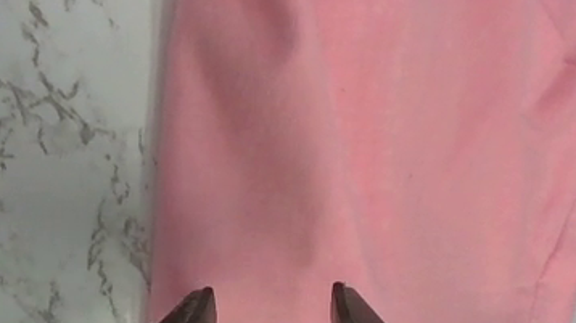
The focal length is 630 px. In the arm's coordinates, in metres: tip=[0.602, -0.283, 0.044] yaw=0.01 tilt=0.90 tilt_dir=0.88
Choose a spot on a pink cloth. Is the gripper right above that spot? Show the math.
Pink cloth: pixel (407, 40)
Going straight down, the gripper lands at: (222, 278)
Offset right in the picture ≈ 0.067 m
Offset up in the picture ≈ 0.061 m
Picture right, in the arm's axes = (cos(yaw), sin(yaw)) = (cos(0.01), sin(0.01)) = (1.000, 0.010)
Picture up, in the arm's axes = (-sin(yaw), cos(yaw)) = (-0.010, 1.000)
Move = offset right · picture right + offset up · picture up = 0.067 · (1.000, 0.010) + 0.061 · (-0.010, 1.000) = (0.066, 0.062) m
Goal = tip + move = (0.602, -0.283) + (0.066, 0.062) = (0.668, -0.221) m
Length of the move = √(0.066² + 0.062²) = 0.091 m
Lined up (within 0.02 m)? 0.091 ≥ 0.02, so no
